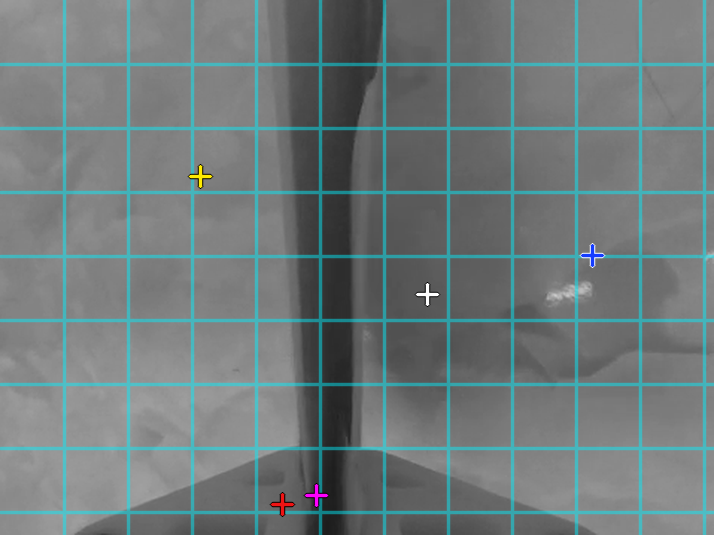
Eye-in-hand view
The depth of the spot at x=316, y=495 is 76 mm.
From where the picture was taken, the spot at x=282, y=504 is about 73 mm away.
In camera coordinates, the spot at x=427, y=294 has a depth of 159 mm.
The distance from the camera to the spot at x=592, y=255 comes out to 143 mm.
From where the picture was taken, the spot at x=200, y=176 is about 189 mm away.
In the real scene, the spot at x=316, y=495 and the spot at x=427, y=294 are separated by 89 mm, point to point.
